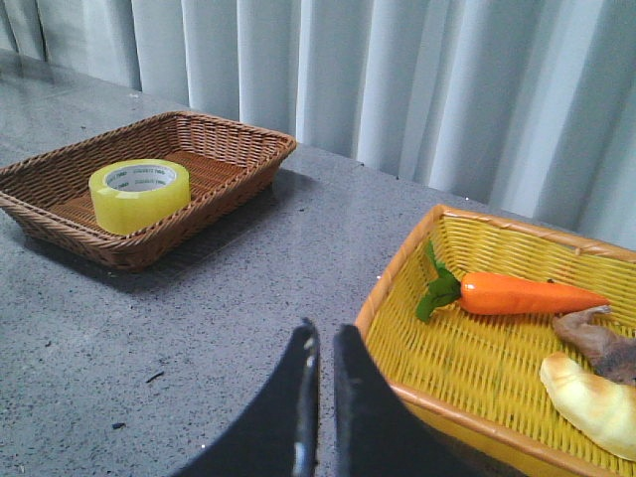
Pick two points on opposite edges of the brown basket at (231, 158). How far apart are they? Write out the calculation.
Physical size: about 35.0 cm
Edge pixels: (27, 233), (295, 142)
Apparent size = sqrt((295 - 27)^2 + (233 - 142)^2) = 283 px
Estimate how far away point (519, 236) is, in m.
0.521
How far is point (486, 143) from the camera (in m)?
0.714
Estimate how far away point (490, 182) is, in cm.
74.1
